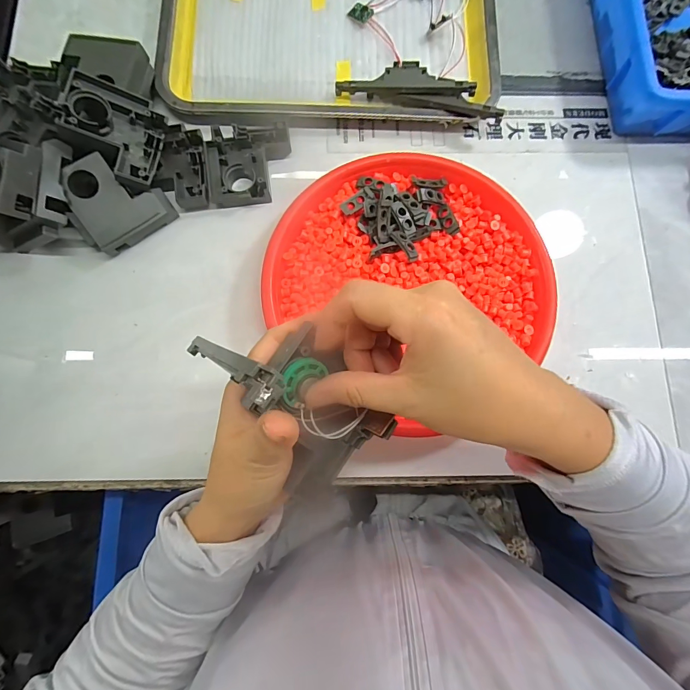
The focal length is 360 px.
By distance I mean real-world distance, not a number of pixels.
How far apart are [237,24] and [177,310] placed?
0.32 m

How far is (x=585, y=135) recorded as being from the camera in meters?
0.39

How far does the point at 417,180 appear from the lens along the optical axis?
13.58 inches

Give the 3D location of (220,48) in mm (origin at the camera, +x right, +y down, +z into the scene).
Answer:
(-134, -317, 391)

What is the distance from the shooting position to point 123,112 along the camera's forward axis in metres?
0.33

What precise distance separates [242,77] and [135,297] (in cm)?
25.8

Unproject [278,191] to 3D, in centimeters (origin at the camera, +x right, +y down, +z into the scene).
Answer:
(-6.7, -15.4, 36.8)

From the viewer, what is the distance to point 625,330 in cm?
35.3

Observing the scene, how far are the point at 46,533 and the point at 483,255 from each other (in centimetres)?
72.9

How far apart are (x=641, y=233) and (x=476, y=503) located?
0.36 m

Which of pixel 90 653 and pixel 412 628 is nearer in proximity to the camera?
pixel 412 628

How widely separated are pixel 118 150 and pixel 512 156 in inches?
15.02

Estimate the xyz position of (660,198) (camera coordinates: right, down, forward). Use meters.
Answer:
(0.328, -0.152, 0.379)

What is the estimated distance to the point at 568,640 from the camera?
19.0cm

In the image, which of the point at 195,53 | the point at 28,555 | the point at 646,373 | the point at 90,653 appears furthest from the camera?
the point at 28,555

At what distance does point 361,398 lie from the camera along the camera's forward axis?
0.18 metres

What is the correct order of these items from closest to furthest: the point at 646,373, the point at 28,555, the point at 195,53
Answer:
the point at 646,373 → the point at 195,53 → the point at 28,555

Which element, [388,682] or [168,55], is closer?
[388,682]

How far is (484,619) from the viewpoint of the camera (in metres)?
0.20

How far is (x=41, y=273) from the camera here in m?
0.35

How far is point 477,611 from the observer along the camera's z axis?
20.1 cm

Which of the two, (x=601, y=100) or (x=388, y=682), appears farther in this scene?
(x=601, y=100)

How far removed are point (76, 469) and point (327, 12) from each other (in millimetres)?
532
